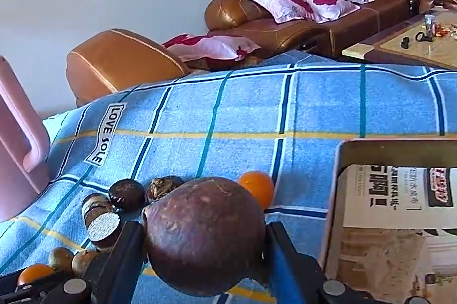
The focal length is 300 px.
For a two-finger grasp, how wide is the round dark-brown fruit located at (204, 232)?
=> Width-wise, the round dark-brown fruit located at (204, 232) comes in at 4.5 cm.
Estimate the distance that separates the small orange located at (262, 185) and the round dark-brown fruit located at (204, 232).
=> The distance from the small orange located at (262, 185) to the round dark-brown fruit located at (204, 232) is 14.6 cm.
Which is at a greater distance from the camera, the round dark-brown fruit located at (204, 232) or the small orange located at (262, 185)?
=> Seen from the camera, of the round dark-brown fruit located at (204, 232) and the small orange located at (262, 185) the further one is the small orange.
